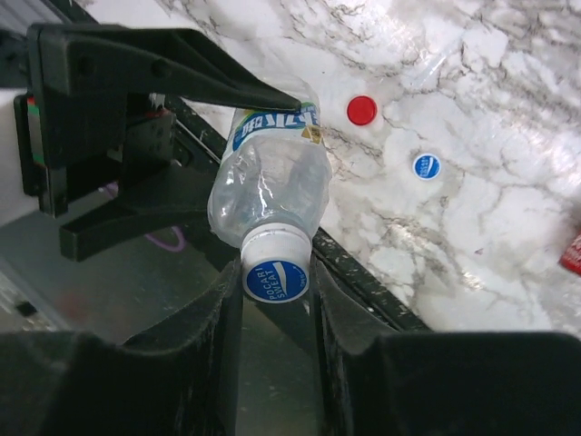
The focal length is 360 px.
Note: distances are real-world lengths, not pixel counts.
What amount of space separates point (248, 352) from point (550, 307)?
0.402 metres

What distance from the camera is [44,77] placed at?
0.136 meters

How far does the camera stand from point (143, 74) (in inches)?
6.18

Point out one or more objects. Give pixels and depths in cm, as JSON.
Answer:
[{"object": "red cap", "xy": [362, 110], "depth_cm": 38.8}]

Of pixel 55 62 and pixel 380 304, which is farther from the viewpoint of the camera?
pixel 380 304

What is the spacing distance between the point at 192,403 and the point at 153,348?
0.039 ft

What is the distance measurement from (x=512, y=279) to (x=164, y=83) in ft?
1.316

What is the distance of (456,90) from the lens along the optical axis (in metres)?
0.361

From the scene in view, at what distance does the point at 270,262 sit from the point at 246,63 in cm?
35.3

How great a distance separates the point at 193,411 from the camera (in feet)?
0.209

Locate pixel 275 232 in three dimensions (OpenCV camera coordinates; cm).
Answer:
(-0.7, 0.5, 14.8)

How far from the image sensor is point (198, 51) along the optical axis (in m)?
0.206

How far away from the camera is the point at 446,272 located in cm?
41.5

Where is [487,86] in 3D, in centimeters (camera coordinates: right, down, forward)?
(19.4, -13.2, 35.0)

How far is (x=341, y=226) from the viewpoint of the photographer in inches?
17.41

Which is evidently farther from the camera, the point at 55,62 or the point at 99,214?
the point at 99,214

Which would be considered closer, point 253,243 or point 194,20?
point 253,243

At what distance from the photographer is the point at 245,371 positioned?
0.561 meters
